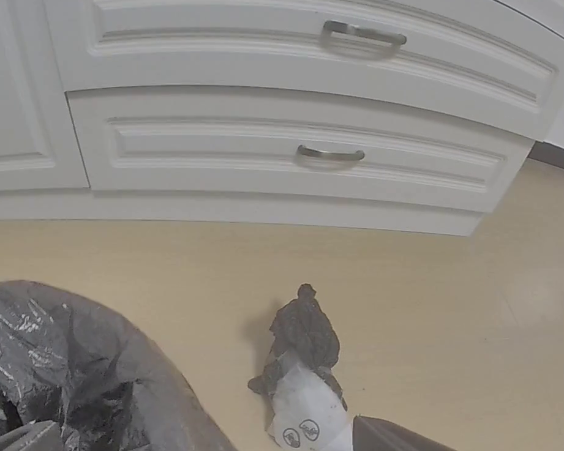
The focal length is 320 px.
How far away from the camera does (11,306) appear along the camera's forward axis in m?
0.151

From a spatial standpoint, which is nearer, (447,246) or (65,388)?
(65,388)

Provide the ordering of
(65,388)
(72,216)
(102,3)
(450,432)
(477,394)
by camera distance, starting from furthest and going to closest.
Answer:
(72,216)
(477,394)
(450,432)
(102,3)
(65,388)

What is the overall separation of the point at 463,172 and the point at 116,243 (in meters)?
0.647

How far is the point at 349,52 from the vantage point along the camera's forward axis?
1.319 feet

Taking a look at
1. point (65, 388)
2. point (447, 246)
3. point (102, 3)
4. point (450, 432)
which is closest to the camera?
point (65, 388)

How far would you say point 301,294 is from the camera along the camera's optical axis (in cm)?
39.4

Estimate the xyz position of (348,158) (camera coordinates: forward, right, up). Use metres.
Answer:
(0.513, 0.107, 0.106)

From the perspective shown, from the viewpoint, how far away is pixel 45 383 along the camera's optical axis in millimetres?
135

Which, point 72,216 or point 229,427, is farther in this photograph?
point 72,216

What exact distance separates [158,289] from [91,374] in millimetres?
335

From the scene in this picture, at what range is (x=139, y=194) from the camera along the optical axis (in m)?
0.525

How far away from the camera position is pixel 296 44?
38.8 cm

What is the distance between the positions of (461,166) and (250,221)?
1.313ft

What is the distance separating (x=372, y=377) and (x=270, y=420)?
0.160m

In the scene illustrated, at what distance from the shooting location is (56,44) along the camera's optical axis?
32.1cm

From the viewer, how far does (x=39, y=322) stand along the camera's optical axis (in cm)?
15.1

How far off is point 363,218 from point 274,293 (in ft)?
0.817

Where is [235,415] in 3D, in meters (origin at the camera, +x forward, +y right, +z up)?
(0.348, -0.048, -0.233)

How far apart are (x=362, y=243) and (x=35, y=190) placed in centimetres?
63.2

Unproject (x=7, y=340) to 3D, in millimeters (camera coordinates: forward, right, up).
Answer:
(135, -162, -67)

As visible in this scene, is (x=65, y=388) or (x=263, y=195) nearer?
(x=65, y=388)

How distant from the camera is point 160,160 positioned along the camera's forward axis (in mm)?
481
